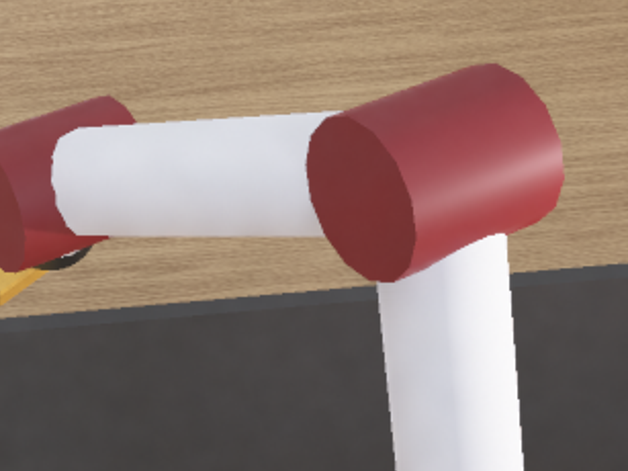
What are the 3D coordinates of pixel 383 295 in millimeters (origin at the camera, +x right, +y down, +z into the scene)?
(32, 28, 849)

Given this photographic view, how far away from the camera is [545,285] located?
4.706 feet

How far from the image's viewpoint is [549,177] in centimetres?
82.5

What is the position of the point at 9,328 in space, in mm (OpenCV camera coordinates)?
(-234, 72, 1378)

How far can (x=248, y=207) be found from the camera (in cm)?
87.7

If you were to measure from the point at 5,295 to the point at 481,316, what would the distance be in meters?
0.39

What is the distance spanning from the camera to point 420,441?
86.4cm

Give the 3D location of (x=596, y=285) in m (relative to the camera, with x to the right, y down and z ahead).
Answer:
(0.218, 0.038, 1.442)

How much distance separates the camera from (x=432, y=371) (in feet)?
2.77

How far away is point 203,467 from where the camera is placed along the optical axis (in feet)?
4.83

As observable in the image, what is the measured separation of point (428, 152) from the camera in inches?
31.06

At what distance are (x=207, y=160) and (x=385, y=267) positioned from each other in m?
0.12

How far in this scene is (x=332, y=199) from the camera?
32.72 inches

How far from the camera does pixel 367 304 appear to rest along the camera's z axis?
1416 mm

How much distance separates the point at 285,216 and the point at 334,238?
36mm

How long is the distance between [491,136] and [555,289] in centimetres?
64.6
